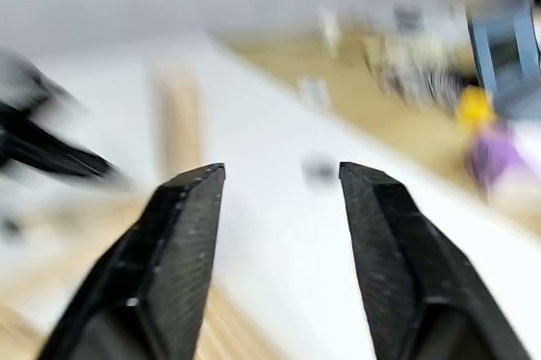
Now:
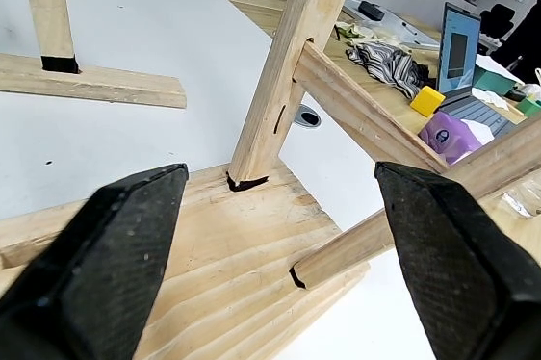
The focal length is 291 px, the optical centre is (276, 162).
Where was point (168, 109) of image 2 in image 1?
hidden
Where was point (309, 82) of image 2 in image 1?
moved
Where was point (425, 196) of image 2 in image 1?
on the gripper
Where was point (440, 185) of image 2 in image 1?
on the gripper
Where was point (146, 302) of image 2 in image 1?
on the gripper
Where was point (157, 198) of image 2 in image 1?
on the gripper
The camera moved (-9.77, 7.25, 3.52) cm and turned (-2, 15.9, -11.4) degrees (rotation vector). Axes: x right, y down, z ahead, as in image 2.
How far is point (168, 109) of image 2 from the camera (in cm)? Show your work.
Match in image 1: hidden, so can't triangulate
Depth ≈ 32.7 cm
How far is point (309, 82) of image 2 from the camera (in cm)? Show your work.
Match in image 1: it moved, so can't triangulate
Depth ≈ 18.9 cm
